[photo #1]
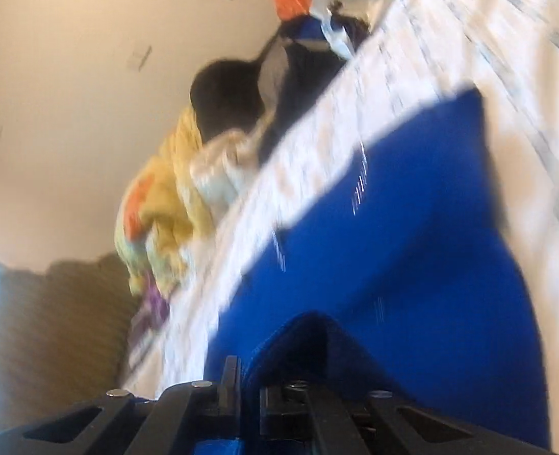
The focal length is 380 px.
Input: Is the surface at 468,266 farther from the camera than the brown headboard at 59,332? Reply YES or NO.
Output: NO.
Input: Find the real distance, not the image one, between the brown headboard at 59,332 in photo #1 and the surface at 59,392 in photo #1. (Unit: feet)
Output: Around 1.1 feet.
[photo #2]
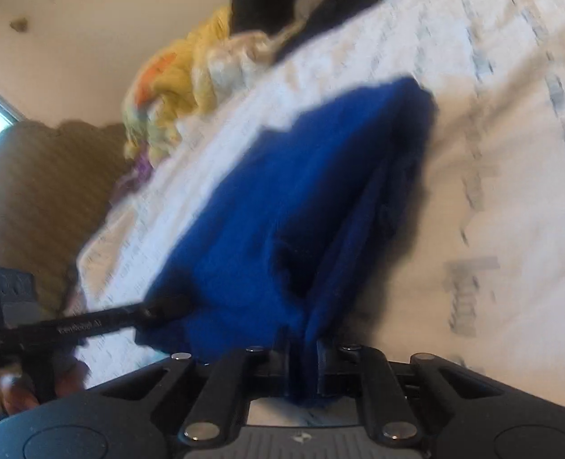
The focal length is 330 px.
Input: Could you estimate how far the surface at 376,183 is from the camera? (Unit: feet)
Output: Around 0.5 feet.
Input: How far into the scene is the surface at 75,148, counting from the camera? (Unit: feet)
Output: Around 5.3 feet.
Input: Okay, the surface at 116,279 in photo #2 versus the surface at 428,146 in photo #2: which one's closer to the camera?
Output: The surface at 428,146 in photo #2.
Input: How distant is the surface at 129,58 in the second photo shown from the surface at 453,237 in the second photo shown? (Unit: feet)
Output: Around 8.3 feet.
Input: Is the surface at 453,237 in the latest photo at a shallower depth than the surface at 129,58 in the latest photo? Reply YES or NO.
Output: YES.
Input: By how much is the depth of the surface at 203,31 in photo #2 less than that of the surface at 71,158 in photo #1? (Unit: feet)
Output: 4.2 feet.
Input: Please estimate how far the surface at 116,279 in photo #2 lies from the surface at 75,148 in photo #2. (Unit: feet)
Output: Around 4.7 feet.
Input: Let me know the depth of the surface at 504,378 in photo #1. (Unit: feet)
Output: Around 0.5 feet.
